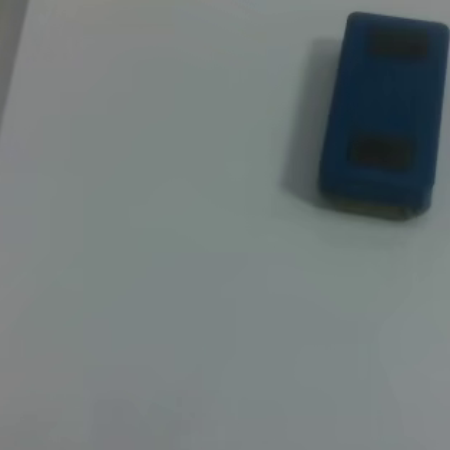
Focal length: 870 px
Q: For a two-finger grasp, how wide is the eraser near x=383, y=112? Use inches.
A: Approximately 2.1 inches
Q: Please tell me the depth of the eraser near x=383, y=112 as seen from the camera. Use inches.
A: Approximately 16.9 inches
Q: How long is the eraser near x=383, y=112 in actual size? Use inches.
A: Approximately 4.2 inches
